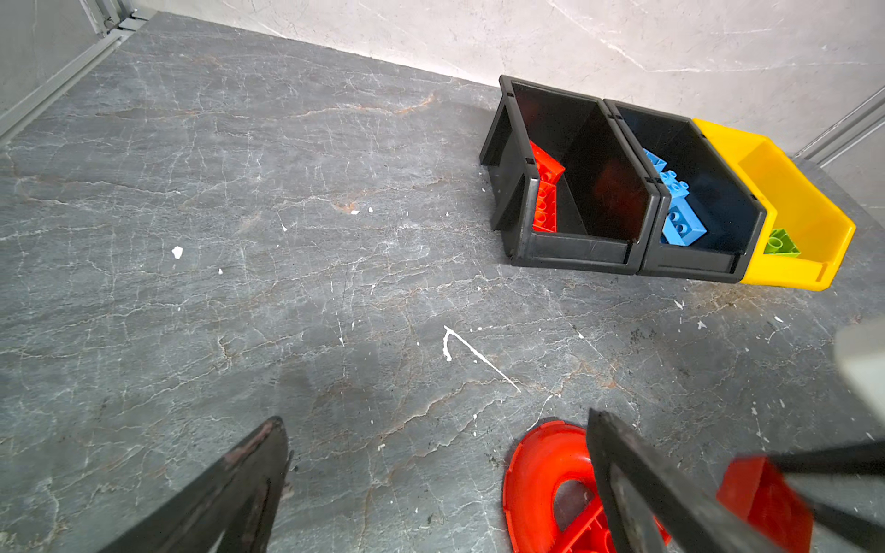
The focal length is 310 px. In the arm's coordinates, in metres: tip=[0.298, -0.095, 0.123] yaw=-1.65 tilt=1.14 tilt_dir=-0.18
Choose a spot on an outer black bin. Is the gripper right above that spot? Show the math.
Outer black bin: pixel (606, 191)
Going straight down, the gripper lands at: (399, 480)
Offset right in the picture: about 0.183 m
Offset up in the picture: about 0.222 m
Picture right, in the arm's axes = (cos(yaw), sin(yaw)) = (cos(-1.65), sin(-1.65)) = (-0.079, -0.997)
Picture up, in the arm's axes = (-sin(yaw), cos(yaw)) = (0.997, -0.079)
Move = offset right * picture right + offset up * picture up = 0.183 * (-0.079, -0.997) + 0.222 * (0.997, -0.079) = (0.207, -0.200) m
New position = tip + move = (0.298, -0.095) + (0.207, -0.200) = (0.505, -0.295) m
Distance to move = sqrt(0.207^2 + (-0.200)^2) = 0.288 m
Lined up (within 0.02 m)? 0.288 >= 0.02, so no
